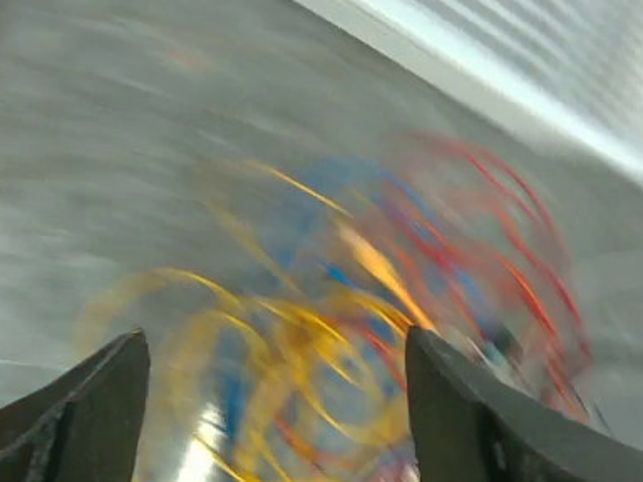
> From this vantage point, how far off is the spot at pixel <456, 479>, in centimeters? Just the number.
10.7
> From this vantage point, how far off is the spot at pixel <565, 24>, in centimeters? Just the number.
45.3
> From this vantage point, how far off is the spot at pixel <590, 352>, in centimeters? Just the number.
48.1
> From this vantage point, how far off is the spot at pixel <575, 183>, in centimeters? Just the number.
48.1
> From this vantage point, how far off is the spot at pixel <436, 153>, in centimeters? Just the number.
43.5
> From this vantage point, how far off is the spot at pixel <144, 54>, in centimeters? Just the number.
36.3
